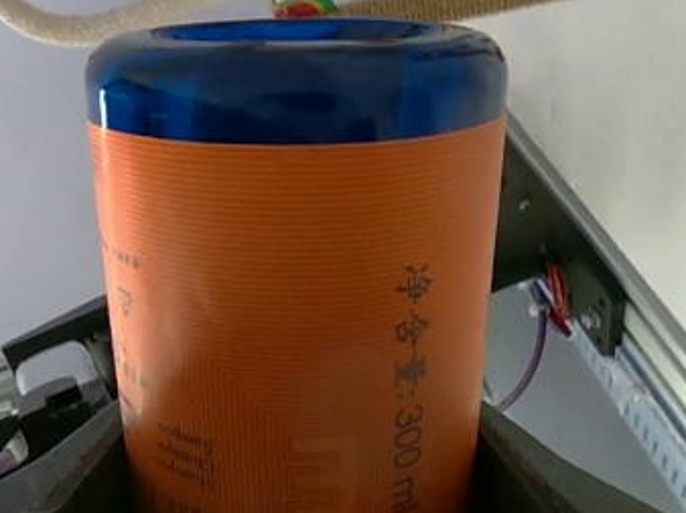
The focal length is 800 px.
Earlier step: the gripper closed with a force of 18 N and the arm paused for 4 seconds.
Question: I need the actual distance from the bottle at <297, 412> to the point at <423, 254>, not the on-screen one. I need it in mm. Number only.
Answer: 23

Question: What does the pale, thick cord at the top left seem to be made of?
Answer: Woven fabric or rope

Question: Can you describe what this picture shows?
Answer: A blue bottle with an orange label fills the middle of the view between dark gripper fingers, with a metal frame and some wires behind it.

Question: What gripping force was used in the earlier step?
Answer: 18 N

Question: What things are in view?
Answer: Bottle, gripper fingers, cords, wires, metal rail

